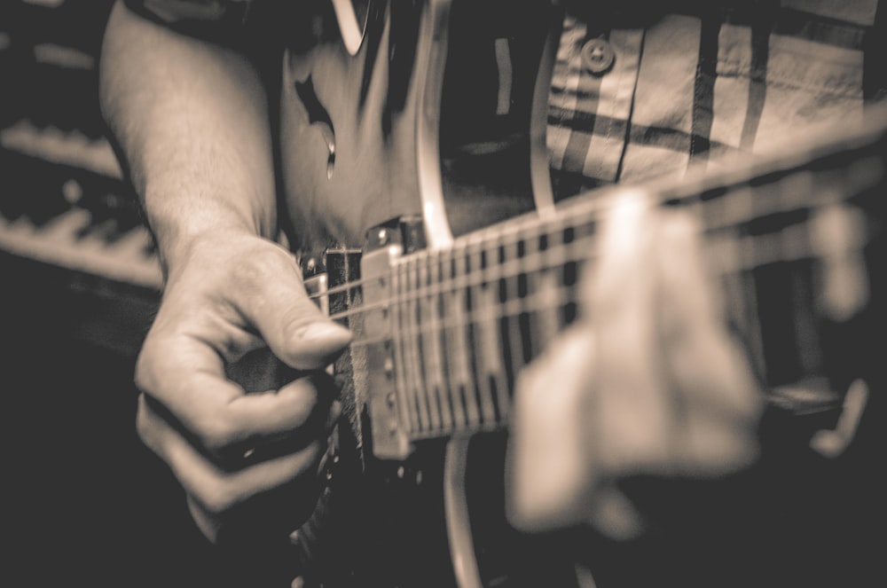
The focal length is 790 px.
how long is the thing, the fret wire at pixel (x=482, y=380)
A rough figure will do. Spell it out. Six centimetres.
